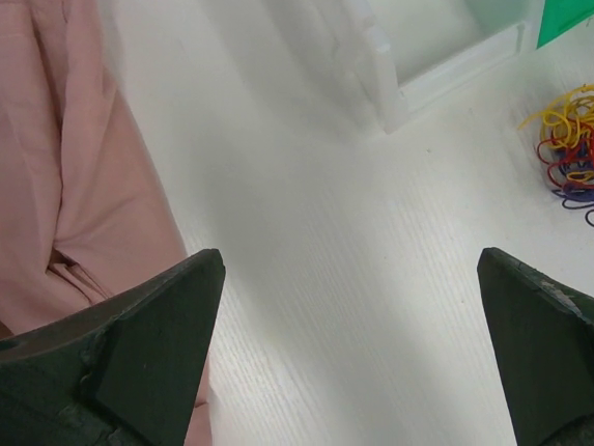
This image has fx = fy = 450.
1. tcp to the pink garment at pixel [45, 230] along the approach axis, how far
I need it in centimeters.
roughly 6 cm
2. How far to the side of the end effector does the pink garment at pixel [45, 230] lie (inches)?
7 in to the left
